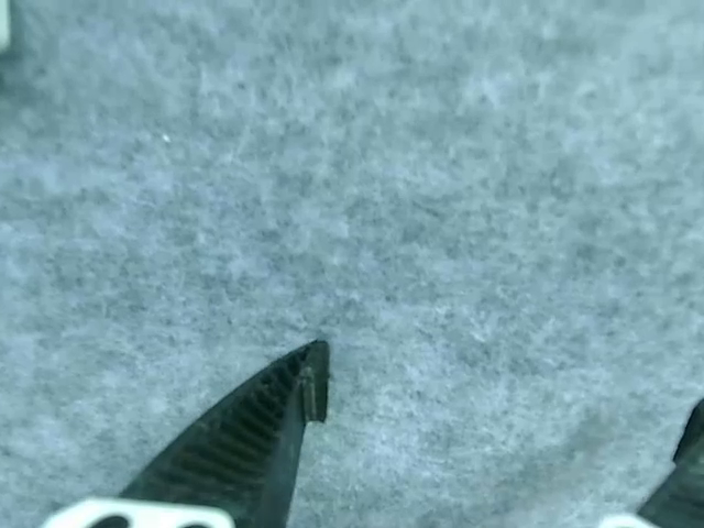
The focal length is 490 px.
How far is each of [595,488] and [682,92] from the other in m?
0.10

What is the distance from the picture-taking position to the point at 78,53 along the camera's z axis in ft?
0.31

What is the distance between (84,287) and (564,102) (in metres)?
0.11

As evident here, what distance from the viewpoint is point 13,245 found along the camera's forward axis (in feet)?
0.35

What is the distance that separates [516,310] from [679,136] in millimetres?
47

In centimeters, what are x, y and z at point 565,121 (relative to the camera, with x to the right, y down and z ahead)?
(3.9, -2.8, 9.7)

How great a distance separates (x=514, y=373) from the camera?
11.8cm

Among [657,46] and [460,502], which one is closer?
[657,46]

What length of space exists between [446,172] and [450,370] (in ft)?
0.16

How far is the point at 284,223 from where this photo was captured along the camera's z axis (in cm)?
10.4

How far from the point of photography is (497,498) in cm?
12.9

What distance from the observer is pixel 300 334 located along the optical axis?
116 mm

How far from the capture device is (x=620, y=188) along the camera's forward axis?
0.331 feet

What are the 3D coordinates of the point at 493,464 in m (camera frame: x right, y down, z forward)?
(0.032, 0.051, 0.126)

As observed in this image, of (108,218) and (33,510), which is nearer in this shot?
(108,218)

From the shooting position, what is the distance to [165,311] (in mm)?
112

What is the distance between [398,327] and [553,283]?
0.04 m

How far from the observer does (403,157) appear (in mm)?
100

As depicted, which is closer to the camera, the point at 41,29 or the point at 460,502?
the point at 41,29

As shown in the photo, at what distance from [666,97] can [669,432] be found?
0.267ft

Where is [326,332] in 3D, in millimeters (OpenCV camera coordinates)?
(-9, 16, 116)
